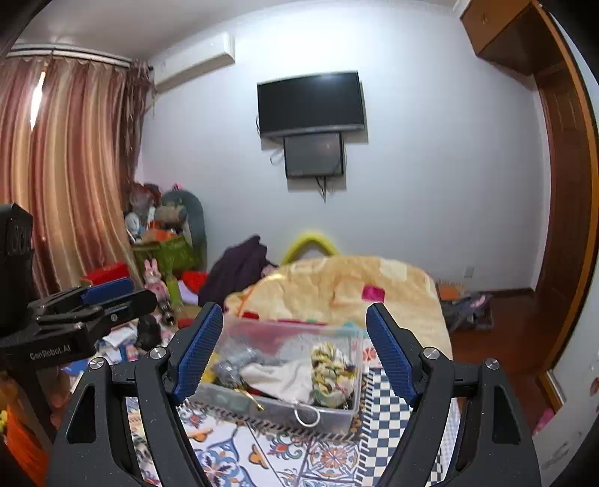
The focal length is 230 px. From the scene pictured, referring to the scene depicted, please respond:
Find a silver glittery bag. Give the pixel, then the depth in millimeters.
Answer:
(234,365), 297 millimeters

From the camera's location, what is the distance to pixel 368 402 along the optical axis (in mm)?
276

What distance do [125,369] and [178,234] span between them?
184.8 cm

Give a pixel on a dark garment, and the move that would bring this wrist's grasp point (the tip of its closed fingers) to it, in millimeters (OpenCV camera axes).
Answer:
[239,266], offset (-239, 42, 901)

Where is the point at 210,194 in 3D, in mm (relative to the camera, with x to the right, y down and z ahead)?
(-670, -442, 1793)

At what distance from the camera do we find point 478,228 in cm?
133.1

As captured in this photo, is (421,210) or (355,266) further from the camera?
(421,210)

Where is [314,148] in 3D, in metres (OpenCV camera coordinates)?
(0.144, -0.662, 1.425)

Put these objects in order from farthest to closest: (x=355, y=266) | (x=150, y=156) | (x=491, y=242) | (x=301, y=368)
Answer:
1. (x=150, y=156)
2. (x=491, y=242)
3. (x=355, y=266)
4. (x=301, y=368)

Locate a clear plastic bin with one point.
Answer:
(337, 414)

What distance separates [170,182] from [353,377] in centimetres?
213.4

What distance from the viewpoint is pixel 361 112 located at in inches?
50.36

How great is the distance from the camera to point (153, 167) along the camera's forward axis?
1861 millimetres

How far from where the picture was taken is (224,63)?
1.40m

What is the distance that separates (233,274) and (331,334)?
710 mm

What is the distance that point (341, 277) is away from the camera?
0.86 metres

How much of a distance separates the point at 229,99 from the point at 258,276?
1.45 m

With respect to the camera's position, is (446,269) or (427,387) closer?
(427,387)

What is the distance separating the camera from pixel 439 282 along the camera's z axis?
4.792 feet

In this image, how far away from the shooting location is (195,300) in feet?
3.71

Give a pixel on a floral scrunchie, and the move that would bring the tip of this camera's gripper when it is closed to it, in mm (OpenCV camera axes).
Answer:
(331, 368), offset (48, 114, 131)

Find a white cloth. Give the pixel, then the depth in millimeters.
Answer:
(283,377), 268 millimeters
